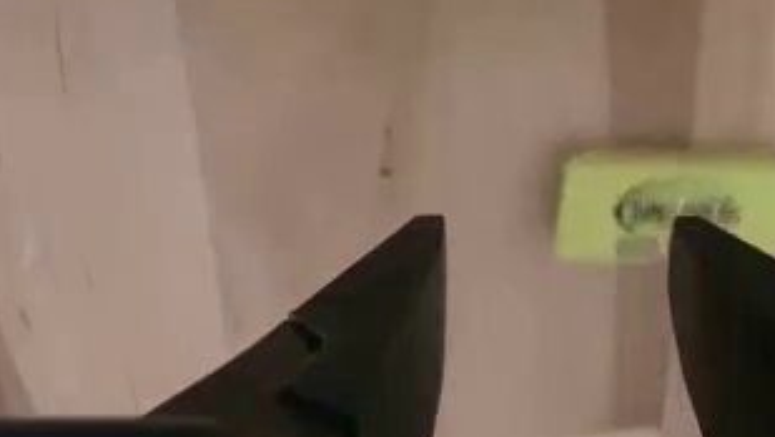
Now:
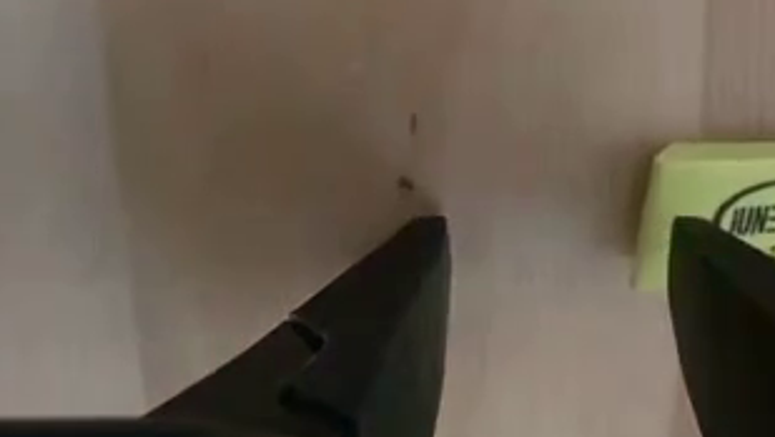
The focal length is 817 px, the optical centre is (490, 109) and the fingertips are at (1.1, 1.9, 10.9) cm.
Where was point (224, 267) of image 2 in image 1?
[272, 231]
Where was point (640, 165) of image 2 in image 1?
[560, 163]
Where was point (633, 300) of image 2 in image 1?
[556, 266]
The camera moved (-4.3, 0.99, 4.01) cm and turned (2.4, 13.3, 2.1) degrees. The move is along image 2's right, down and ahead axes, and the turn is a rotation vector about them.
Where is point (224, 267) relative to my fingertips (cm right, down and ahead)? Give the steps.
In image 1: (272, 231)
Lens distortion: small
With the camera's turn undone = (272, 231) rotated by (-2.4, -13.3, -2.1) degrees = (54, 292)
Shift in x = 54 - 224 = -170 px
Pixels from centre = 54 - 490 = -436 px
Depth = (focal length · move right - pixels from centre · move ahead) / shift = (817 · (-4.3) - (-436) · 4.01) / (-170) = (-3513.1 - (-1748.36)) / (-170) = -1764.74 / (-170) = 10.4 cm
Right of the camera = (x - centre x) · depth / focal length = (224 - 490) · 10.4 / 817 = -3.4 cm
Down from the camera = (y - centre y) · depth / focal length = (267 - 109) · 10.4 / 817 = 2.0 cm
Offset = (right, down, depth) - fingertips = (-3.4, 2.0, 10.4) - (1.1, 1.9, 10.9) = (-4.5, 0.1, -0.5) cm
Between the fingers? maybe
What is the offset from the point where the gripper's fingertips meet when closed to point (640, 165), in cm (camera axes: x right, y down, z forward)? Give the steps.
In image 1: (560, 163)
Lens distortion: small
With the camera's turn undone = (560, 163) rotated by (-2.4, -13.3, -2.1) degrees = (372, 199)
Shift in x = 372 - 640 = -268 px
Pixels from centre = 372 - 490 = -118 px
Depth = (focal length · move right - pixels from centre · move ahead) / shift = (817 · (-4.3) - (-118) · 4.01) / (-268) = (-3513.1 - (-473.18)) / (-268) = -3039.92 / (-268) = 11.3 cm
Right of the camera = (x - centre x) · depth / focal length = (640 - 490) · 11.3 / 817 = 2.1 cm
Down from the camera = (y - centre y) · depth / focal length = (165 - 109) · 11.3 / 817 = 0.8 cm
Offset = (right, down, depth) - fingertips = (2.1, 0.8, 11.3) - (1.1, 1.9, 10.9) = (1.0, -1.1, 0.4) cm
Between the fingers? maybe
